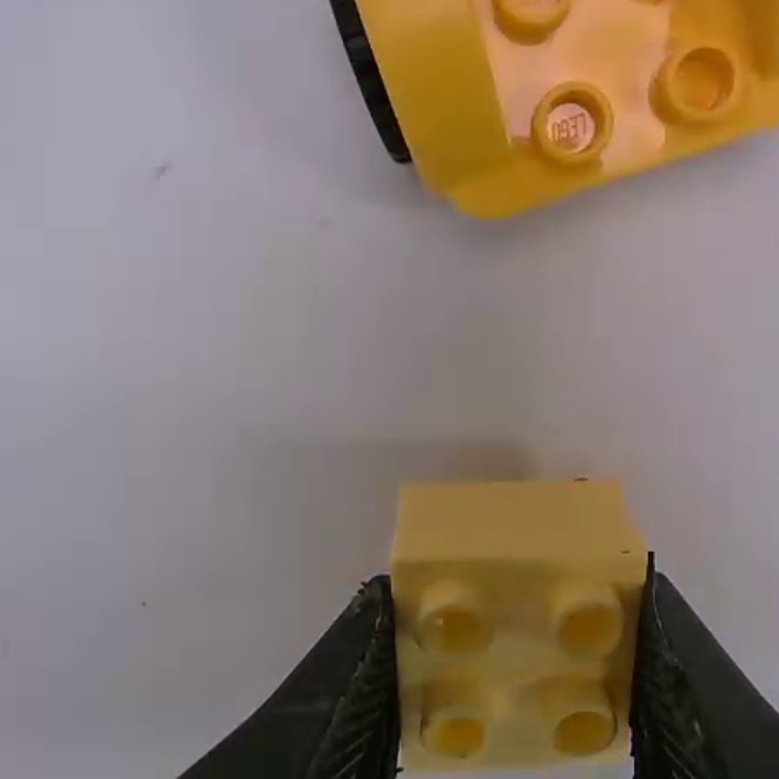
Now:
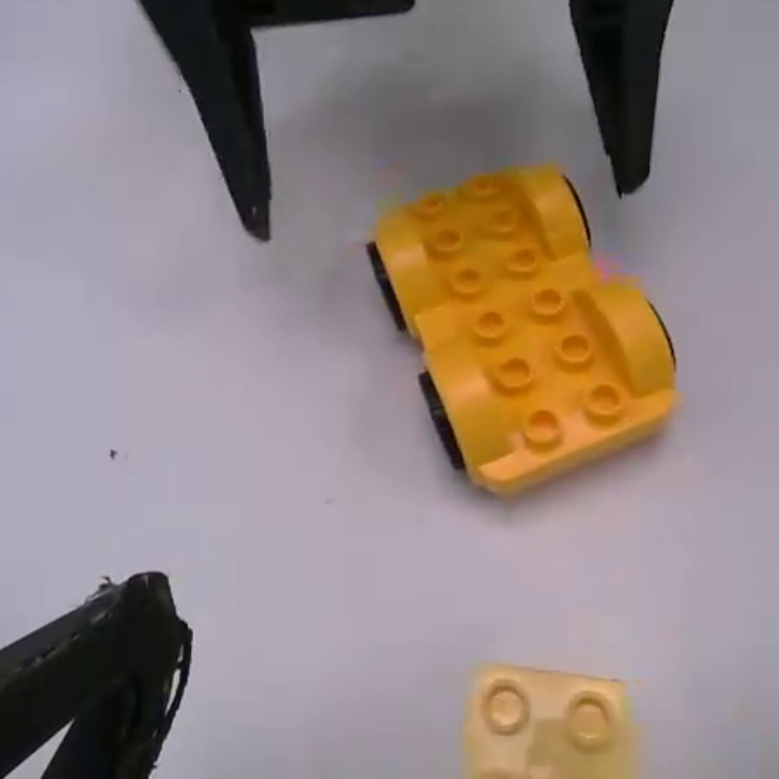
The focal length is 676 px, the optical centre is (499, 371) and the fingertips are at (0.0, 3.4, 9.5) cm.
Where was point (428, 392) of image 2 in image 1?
out of view
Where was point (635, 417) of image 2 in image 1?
[750, 120]
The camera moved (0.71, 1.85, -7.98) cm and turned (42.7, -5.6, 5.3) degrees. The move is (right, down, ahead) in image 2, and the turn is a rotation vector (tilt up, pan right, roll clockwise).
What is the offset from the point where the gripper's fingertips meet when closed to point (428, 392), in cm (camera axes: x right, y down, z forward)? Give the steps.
Match in image 1: out of view, so can't triangulate
Depth ≈ 16.8 cm
Right of the camera = (x - centre x) * depth / focal length = (428 - 499) * 16.8 / 676 = -1.8 cm
Down from the camera = (y - centre y) * depth / focal length = (392 - 371) * 16.8 / 676 = 0.5 cm
Offset = (right, down, depth) - fingertips = (-1.8, 0.5, 16.8) - (0.0, 3.4, 9.5) = (-1.8, -2.9, 7.3) cm
Between the fingers? no
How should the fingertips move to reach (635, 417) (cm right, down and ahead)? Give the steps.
Match in image 1: (750, 120)
Lens distortion: small
Corrected for the turn = (750, 120) rotated by (-42.7, 5.6, -5.3) degrees = (830, 621)
Shift in y = 621 - 417 = 204 px
Pixels from centre = 621 - 371 = 250 px
Depth = (focal length * move down - pixels from centre * move ahead) / shift = (676 * 1.85 - 250 * (-7.98)) / 204 = (1250.6 - (-1995)) / 204 = 3245.6 / 204 = 15.9 cm
Right of the camera = (x - centre x) * depth / focal length = (635 - 499) * 15.9 / 676 = 3.2 cm
Down from the camera = (y - centre y) * depth / focal length = (417 - 371) * 15.9 / 676 = 1.1 cm
Offset = (right, down, depth) - fingertips = (3.2, 1.1, 15.9) - (0.0, 3.4, 9.5) = (3.2, -2.3, 6.4) cm
Between the fingers? no
